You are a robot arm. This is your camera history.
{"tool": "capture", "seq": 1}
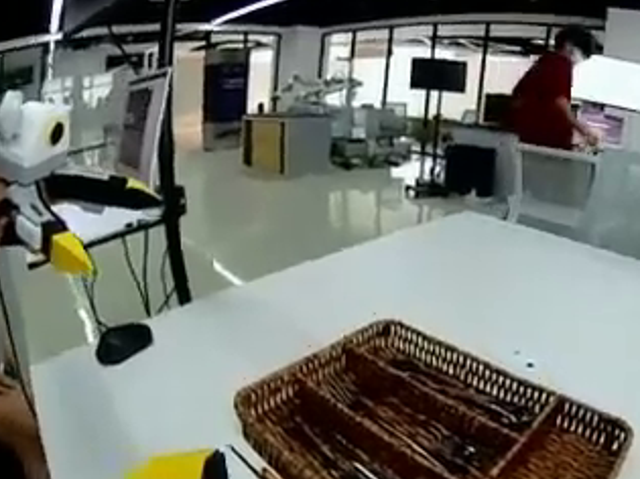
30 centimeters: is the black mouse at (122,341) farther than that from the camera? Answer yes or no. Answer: yes
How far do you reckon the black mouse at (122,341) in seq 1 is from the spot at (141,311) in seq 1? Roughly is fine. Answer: About 205 centimeters, straight-line.
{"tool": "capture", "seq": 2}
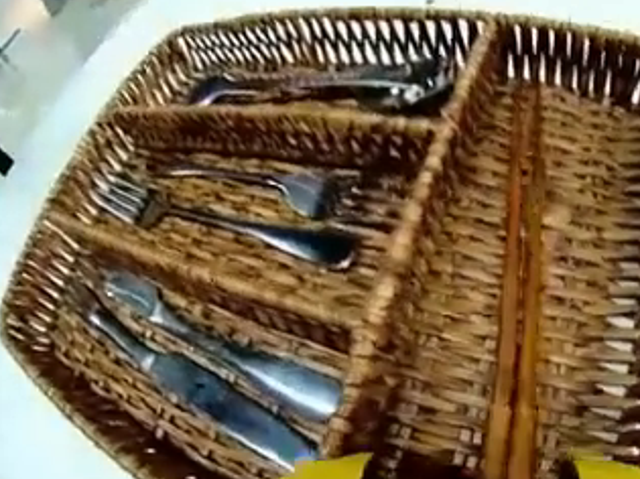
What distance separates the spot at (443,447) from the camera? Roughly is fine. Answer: Somewhere near 14 centimeters.
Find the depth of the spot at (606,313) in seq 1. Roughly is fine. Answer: That's 62 centimeters.
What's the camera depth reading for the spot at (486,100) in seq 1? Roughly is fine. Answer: That's 480 centimeters.
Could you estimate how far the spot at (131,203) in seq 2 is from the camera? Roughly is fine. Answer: It's roughly 28 centimeters from the lens.
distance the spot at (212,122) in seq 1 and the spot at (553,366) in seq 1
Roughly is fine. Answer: 679 centimeters
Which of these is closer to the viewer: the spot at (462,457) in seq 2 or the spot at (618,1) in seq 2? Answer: The spot at (462,457) in seq 2 is closer.
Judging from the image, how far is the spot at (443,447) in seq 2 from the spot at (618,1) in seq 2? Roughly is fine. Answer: 34 centimeters
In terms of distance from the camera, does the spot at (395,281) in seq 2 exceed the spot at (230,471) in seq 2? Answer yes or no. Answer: no
